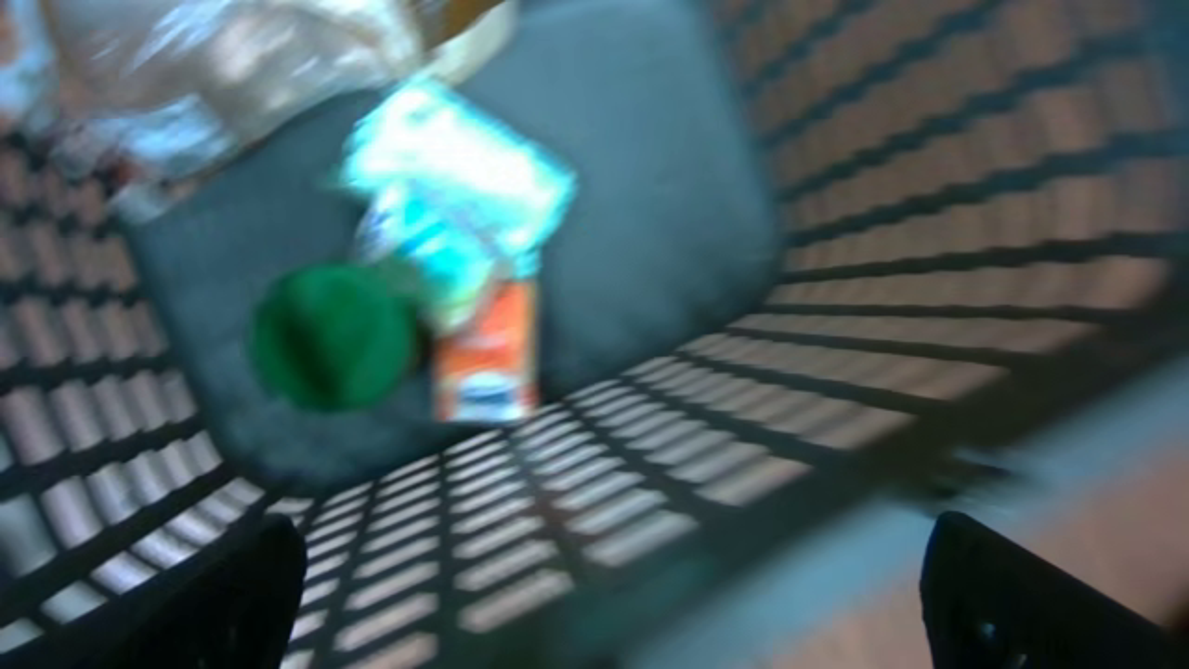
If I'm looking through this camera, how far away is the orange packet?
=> ~33 cm
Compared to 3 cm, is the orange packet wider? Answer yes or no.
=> yes
